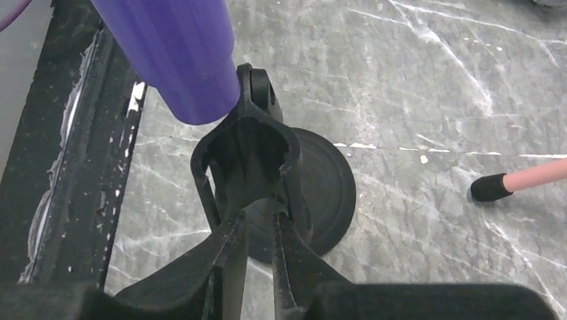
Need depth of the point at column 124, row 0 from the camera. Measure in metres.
approx. 0.09 metres
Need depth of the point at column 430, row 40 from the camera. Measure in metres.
approx. 0.37 metres
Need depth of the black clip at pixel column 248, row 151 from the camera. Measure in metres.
approx. 0.15 metres
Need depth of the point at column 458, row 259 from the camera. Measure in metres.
approx. 0.30 metres
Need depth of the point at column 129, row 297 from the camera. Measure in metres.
approx. 0.07 metres
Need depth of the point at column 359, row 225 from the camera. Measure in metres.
approx. 0.32 metres
